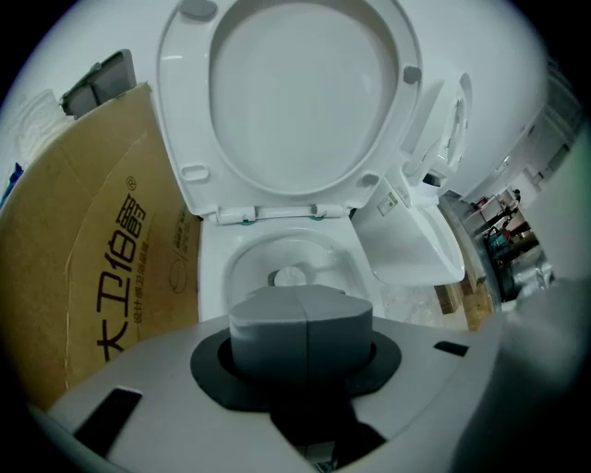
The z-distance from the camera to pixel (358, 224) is 29.8 inches.
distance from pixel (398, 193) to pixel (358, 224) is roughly 11.9 inches
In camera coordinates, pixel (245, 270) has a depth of 12.6 inches.
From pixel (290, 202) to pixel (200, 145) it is 7.2 inches.
